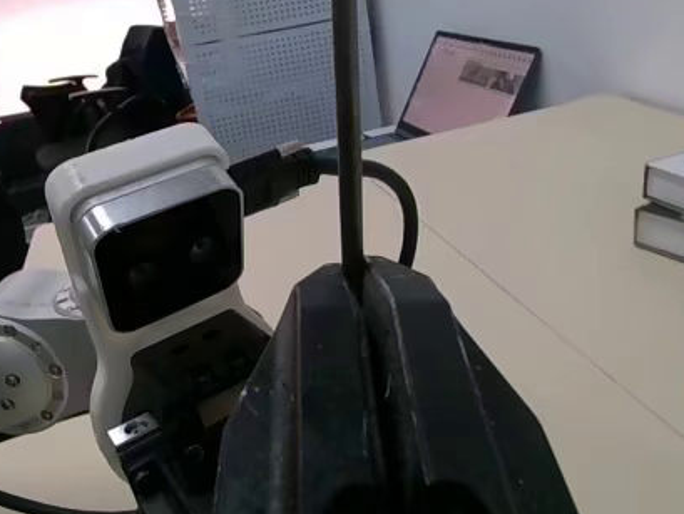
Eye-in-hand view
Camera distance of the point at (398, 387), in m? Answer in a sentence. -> The point at (398, 387) sits 0.069 m from the camera.
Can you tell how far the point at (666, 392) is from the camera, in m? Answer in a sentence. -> The distance from the camera to the point at (666, 392) is 0.386 m.
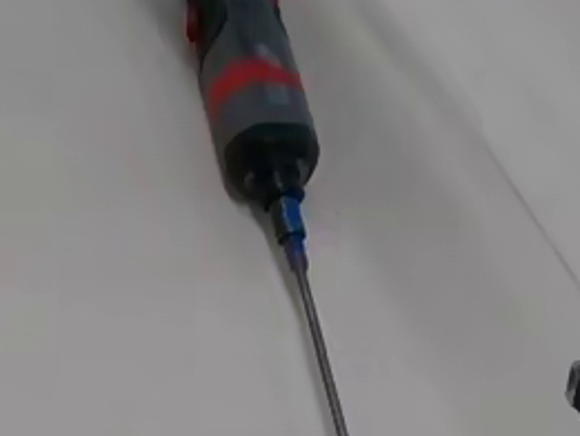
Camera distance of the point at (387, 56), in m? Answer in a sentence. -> The point at (387, 56) sits 0.393 m from the camera.
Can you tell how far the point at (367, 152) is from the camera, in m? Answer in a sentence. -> The distance from the camera to the point at (367, 152) is 0.352 m.
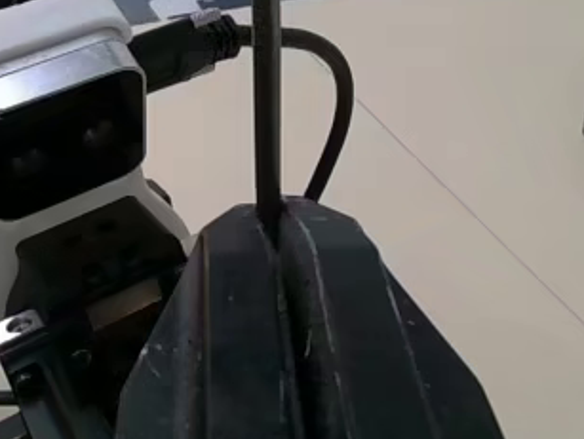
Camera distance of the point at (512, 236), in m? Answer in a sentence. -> The point at (512, 236) sits 0.458 m from the camera.
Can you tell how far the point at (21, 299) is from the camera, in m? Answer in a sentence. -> The distance from the camera to the point at (21, 299) is 0.185 m.
